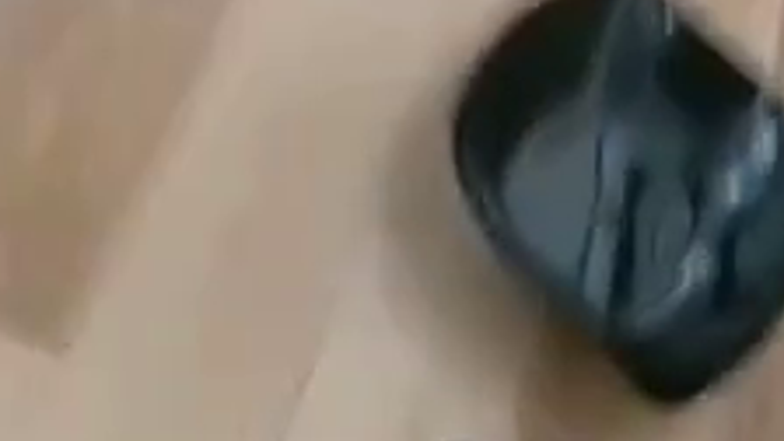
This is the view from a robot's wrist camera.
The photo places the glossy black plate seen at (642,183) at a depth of 9.2 in.
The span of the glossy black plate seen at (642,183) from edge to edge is 3.2 in.
